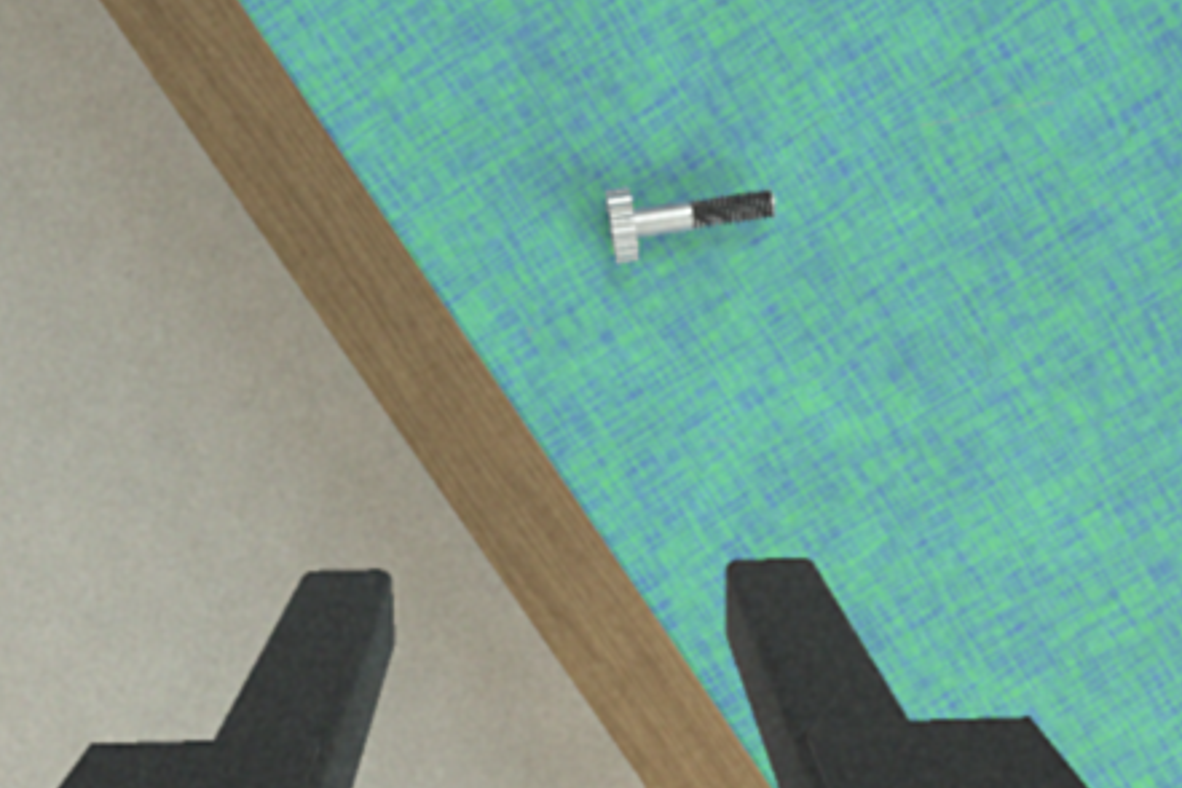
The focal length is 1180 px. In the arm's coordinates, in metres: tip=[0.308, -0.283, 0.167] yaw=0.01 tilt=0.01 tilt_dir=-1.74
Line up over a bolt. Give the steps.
Bolt: at (679, 215)
Going straight down, the gripper lands at: (554, 319)
Error right in the image ~ 0.040 m
Error up in the image ~ 0.035 m
Image right, in the arm's axes = (cos(yaw), sin(yaw)) = (cos(0.01), sin(0.01)) = (1.000, 0.010)
Image up, in the arm's axes = (-sin(yaw), cos(yaw)) = (-0.010, 1.000)
Move = error right * image right + error up * image up = 0.040 * (1.000, 0.010) + 0.035 * (-0.010, 1.000) = (0.040, 0.035) m
New position = tip + move = (0.308, -0.283) + (0.040, 0.035) = (0.348, -0.248) m
Length of the move = sqrt(0.040**2 + 0.035**2) = 0.053 m
Lined up before moving (within 0.02 m)? 0.053 >= 0.02, so no
